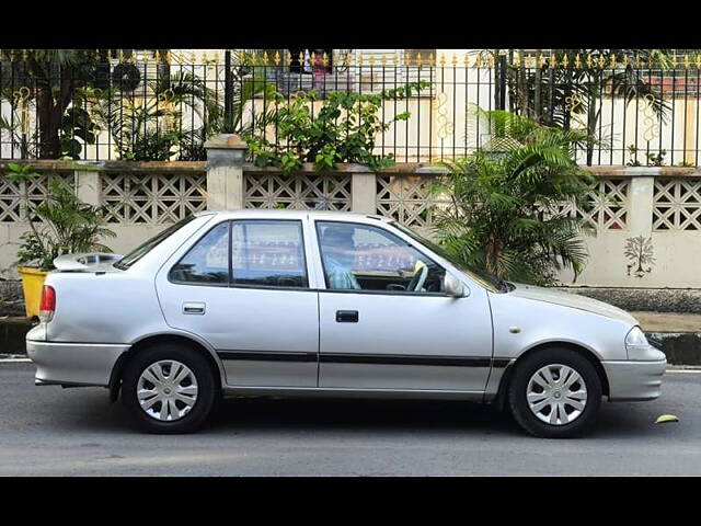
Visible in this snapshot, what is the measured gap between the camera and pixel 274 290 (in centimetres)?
723

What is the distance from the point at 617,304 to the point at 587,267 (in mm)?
546

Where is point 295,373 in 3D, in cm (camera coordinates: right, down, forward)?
(-37, 75, 718)

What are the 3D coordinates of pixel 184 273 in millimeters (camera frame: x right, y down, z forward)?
(-1139, 71, 7273)

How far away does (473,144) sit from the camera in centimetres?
1336

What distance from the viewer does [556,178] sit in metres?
10.7

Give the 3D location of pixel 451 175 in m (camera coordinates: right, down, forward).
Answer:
(1.06, -0.91, 11.10)

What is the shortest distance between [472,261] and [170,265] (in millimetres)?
4030

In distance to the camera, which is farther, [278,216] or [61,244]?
[61,244]

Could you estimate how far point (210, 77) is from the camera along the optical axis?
1345cm

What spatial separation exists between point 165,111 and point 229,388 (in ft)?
21.1

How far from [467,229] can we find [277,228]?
3873 mm

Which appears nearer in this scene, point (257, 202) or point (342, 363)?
point (342, 363)

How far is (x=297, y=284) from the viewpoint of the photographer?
727 cm

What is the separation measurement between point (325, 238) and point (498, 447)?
186cm

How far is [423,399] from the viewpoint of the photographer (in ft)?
23.9

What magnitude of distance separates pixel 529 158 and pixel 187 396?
4.93 meters

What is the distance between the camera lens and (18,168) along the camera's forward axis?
1187 centimetres

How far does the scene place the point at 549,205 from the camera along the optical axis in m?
11.2

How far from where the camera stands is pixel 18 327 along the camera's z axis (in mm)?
10594
